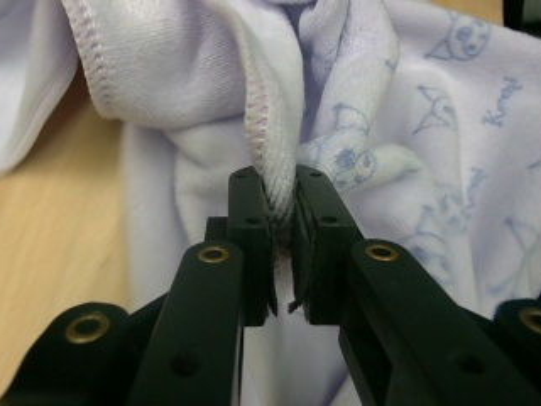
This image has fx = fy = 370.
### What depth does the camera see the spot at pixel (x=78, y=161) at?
Roughly 0.158 metres from the viewpoint.

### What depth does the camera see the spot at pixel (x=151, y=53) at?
Roughly 0.127 metres from the viewpoint.

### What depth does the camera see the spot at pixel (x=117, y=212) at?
Roughly 0.150 metres from the viewpoint.

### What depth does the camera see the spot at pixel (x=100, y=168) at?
Roughly 0.157 metres from the viewpoint.

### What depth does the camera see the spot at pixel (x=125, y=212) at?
Roughly 0.148 metres from the viewpoint.

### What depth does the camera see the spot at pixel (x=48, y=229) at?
Roughly 0.146 metres from the viewpoint.

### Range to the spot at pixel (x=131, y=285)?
0.135 metres or so.

